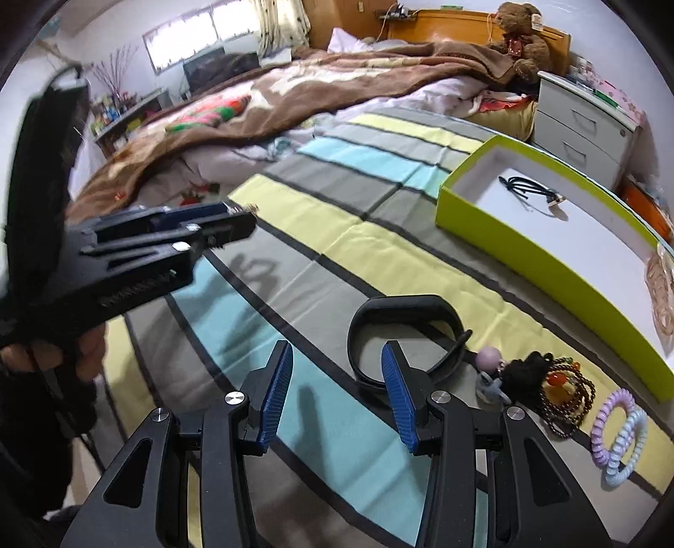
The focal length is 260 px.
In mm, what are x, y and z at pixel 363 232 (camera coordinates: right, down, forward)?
(21, -38, 189)

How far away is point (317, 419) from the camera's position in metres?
0.122

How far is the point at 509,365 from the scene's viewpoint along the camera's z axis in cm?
10.2

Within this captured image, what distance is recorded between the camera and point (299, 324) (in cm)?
15.6

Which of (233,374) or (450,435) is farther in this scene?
(233,374)

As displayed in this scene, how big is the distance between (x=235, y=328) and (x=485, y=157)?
264mm

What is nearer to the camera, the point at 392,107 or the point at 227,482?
the point at 227,482

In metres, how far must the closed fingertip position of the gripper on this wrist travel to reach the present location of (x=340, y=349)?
0.014

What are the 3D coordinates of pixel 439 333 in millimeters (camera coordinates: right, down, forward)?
(59, 29, 138)

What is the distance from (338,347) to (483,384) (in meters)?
0.082

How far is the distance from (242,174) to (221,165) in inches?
1.99

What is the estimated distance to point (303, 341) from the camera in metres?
0.149

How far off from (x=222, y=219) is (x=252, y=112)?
2.098ft

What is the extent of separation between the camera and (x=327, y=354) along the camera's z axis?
0.142 m

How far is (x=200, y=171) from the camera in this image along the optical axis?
457 mm

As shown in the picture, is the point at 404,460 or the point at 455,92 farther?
the point at 455,92

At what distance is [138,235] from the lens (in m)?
0.139

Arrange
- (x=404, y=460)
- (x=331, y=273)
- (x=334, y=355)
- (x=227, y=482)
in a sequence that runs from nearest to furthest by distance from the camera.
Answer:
(x=227, y=482), (x=404, y=460), (x=334, y=355), (x=331, y=273)

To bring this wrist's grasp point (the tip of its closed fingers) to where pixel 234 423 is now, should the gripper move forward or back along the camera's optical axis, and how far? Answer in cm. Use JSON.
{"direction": "back", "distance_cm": 6.2}

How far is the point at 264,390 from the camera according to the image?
8.2 centimetres

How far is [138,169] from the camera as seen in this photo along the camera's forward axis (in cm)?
43.7

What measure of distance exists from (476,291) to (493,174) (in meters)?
0.148

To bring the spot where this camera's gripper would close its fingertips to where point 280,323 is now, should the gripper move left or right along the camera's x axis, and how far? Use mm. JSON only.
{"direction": "left", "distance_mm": 35}

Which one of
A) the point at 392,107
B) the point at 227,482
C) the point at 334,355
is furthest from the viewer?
the point at 392,107

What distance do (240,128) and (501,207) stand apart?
24.46 inches

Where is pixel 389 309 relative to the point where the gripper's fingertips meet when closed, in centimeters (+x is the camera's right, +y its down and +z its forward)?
(2.8, -2.2, 0.9)

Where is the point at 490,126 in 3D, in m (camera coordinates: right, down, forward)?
(0.508, -0.512, 0.622)
